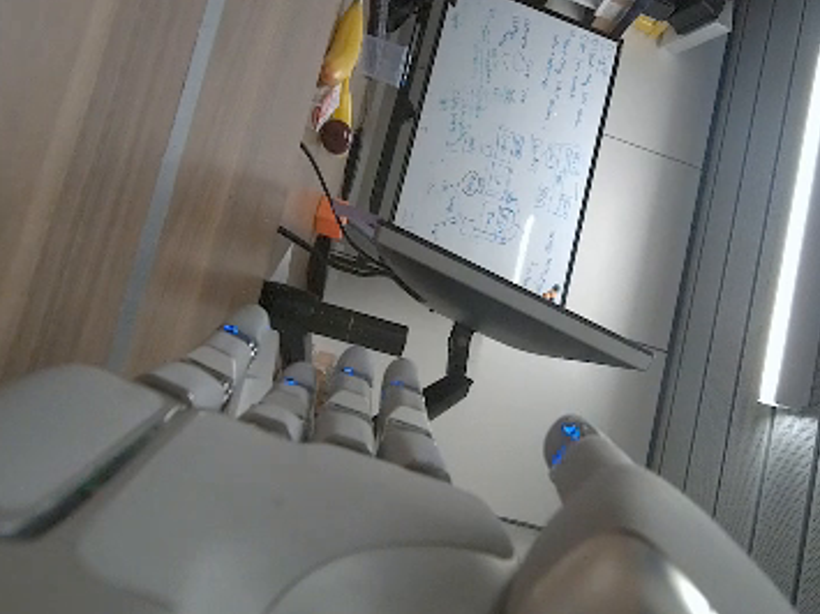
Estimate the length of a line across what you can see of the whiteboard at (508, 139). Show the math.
Actual size ≈ 72.7 cm
Endpoints: (419, 117), (591, 161)
Apparent size = √((591 − 419)² + (161 − 117)²) = 178 px
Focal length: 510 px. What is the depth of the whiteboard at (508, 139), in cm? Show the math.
Distance from the camera = focal length × actual size / apparent size = 510 × 72.7 / 178 = 208.3 cm
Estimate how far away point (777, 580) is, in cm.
158.2
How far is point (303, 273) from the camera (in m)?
1.039
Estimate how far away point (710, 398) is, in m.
2.052
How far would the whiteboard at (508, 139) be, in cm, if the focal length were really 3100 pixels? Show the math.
Distance from the camera = focal length × actual size / apparent size = 3100 × 72.7 / 178 = 1266.1 cm
